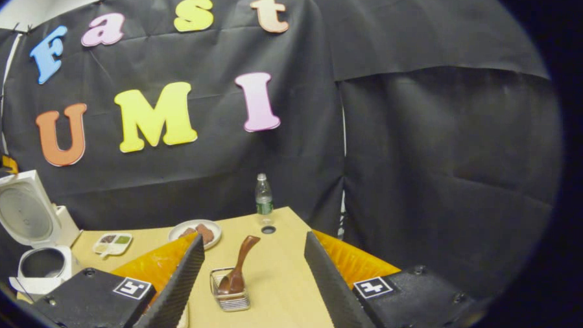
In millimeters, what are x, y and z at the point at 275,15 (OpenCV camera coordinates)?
(-38, -957, 914)

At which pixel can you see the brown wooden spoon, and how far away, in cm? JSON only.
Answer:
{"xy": [240, 262], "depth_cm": 40.1}

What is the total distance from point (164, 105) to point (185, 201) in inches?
19.44

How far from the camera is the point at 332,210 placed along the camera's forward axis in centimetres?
120.3

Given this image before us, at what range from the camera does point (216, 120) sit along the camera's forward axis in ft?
2.790

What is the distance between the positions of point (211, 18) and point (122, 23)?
478 mm

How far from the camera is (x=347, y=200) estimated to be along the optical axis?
47.09 inches

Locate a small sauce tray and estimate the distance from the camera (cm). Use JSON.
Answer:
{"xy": [113, 242], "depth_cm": 52.2}

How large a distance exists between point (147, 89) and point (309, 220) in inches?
44.20

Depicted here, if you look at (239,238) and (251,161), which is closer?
(239,238)

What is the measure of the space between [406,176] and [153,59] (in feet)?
4.175

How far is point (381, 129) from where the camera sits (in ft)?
2.980

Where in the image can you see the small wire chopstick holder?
(231, 298)

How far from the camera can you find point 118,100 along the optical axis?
63.6 cm

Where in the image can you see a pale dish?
[183, 320]

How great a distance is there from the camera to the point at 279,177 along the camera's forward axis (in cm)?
100.3

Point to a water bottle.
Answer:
(263, 203)

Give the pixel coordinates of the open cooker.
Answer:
(39,262)

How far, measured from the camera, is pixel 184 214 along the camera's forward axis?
82.0cm

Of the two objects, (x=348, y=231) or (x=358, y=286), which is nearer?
(x=358, y=286)

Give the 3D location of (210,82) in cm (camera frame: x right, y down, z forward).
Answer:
(-35.3, -42.2, 82.5)

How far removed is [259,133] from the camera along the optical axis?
933 millimetres

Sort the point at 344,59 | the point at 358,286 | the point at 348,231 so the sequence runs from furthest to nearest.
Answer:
the point at 348,231
the point at 344,59
the point at 358,286
